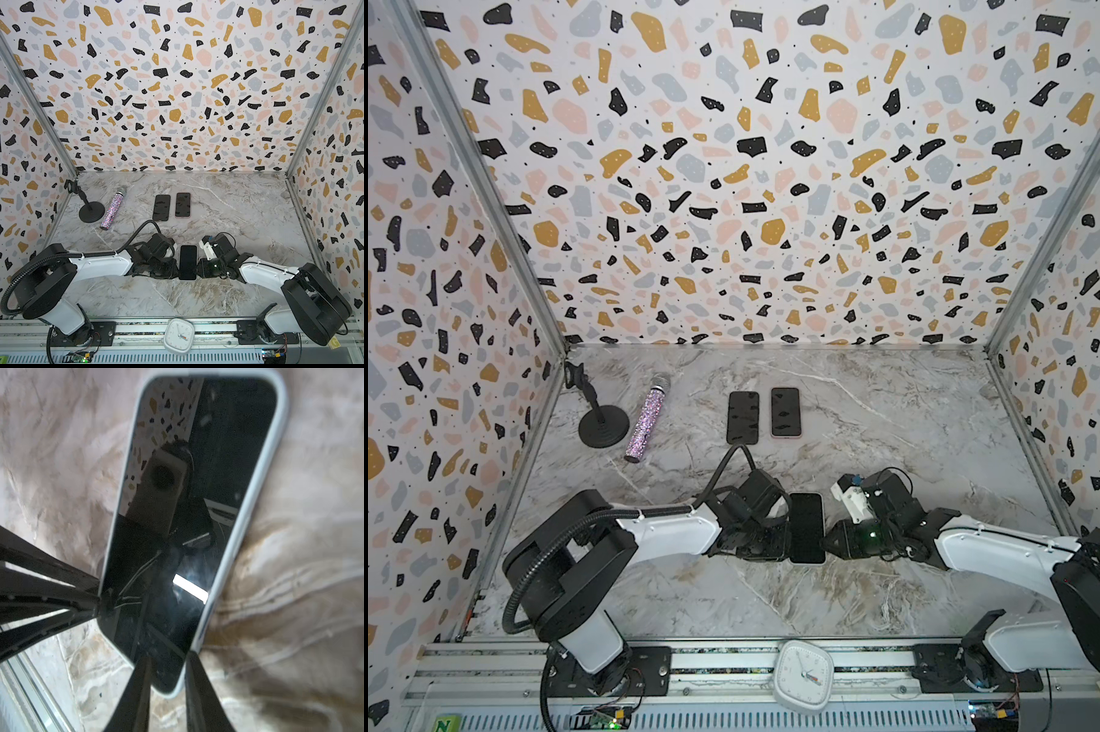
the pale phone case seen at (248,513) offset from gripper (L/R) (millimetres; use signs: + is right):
+34
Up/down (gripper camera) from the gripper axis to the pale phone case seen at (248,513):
up
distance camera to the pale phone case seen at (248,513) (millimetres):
88
